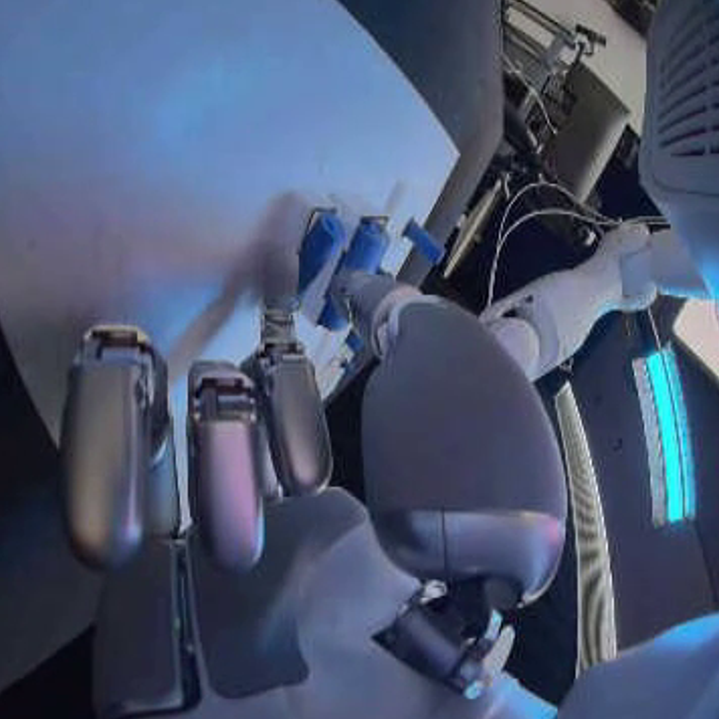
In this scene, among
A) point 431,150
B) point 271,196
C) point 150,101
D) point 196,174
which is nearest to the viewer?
point 150,101

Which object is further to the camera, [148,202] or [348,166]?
[348,166]

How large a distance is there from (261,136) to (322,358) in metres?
0.225

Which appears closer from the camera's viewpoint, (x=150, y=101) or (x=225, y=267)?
(x=150, y=101)

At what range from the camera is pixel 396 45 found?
9.9 cm

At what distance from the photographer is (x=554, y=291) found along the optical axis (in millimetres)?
359

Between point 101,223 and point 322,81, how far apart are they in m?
0.088

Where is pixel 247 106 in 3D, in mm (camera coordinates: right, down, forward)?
(-34, -64, 66)

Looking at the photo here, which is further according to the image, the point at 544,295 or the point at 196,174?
the point at 544,295

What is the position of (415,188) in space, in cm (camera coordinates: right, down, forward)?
(5.5, -12.7, 23.4)

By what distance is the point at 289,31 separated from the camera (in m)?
0.059

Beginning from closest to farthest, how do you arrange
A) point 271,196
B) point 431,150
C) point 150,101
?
1. point 150,101
2. point 271,196
3. point 431,150

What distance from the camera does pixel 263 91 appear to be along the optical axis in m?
0.067

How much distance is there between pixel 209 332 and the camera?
0.381 ft

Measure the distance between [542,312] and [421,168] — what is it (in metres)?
0.272

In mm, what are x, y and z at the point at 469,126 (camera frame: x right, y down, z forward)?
(141, -222, 269)

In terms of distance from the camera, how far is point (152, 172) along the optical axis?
53 mm

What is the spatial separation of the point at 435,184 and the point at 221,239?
0.265 metres

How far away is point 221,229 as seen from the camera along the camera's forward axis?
0.288 ft

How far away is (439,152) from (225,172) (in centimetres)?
23.1

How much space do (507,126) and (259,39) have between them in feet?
2.399

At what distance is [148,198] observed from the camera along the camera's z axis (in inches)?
2.23

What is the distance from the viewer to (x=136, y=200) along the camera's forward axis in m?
0.054
